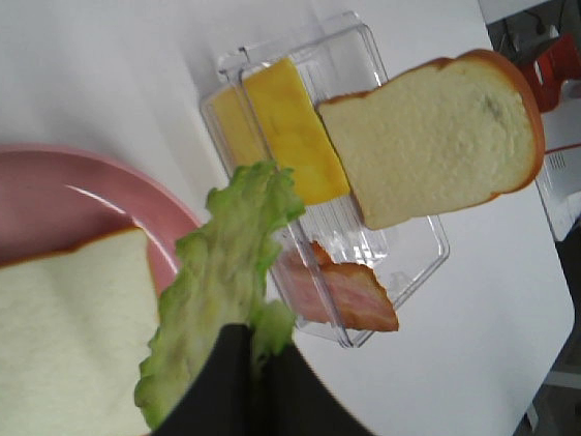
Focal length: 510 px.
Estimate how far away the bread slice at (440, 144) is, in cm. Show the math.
True size ≈ 9.9 cm
Edge pixels: (413, 69), (464, 207)
Size in the image = √((464 - 413)² + (207 - 69)²) = 147 px
Depth = focal length × true size / size in the image = 510 × 9.9 / 147 = 34.3 cm
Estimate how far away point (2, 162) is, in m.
0.230
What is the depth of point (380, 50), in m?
0.460
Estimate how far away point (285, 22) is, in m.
0.386
